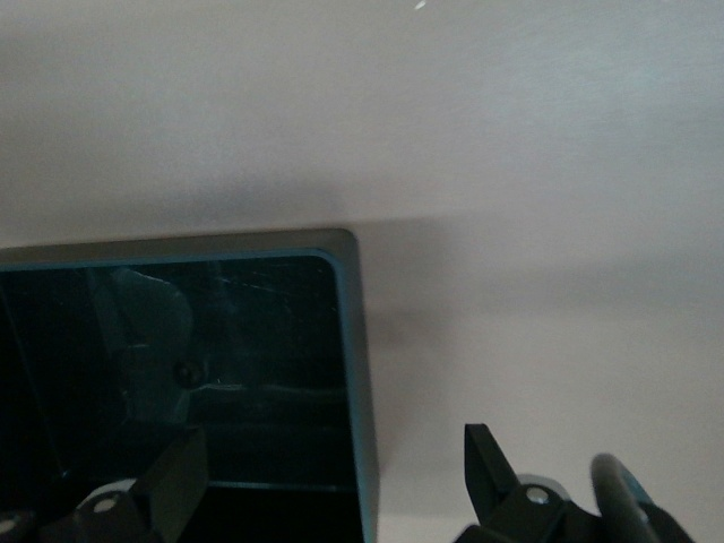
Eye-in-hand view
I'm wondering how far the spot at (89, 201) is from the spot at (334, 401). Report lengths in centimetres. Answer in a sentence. The spot at (334, 401) and the spot at (89, 201) sit about 24.6cm from each other.
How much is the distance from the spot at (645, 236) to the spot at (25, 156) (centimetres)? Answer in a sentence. Measured in 3D, the distance from the spot at (645, 236) to the spot at (25, 156) is 45.3cm.
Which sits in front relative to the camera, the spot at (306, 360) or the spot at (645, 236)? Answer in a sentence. Of the spot at (645, 236) and the spot at (306, 360), the one nearer the lens is the spot at (645, 236).
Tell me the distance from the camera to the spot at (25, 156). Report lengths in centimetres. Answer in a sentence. Along the camera's viewing axis, the spot at (25, 156) is 33.3cm out.
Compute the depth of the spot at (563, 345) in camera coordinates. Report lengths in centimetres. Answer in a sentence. The depth of the spot at (563, 345) is 31.5cm.
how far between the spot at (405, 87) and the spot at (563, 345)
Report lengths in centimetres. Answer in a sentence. The spot at (405, 87) and the spot at (563, 345) are 21.1cm apart.
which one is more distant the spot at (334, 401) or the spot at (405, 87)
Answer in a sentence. Between the spot at (334, 401) and the spot at (405, 87), the more distant from the lens is the spot at (334, 401).
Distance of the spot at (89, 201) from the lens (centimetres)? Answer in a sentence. From the viewpoint of this photo, the spot at (89, 201) is 33.6cm away.
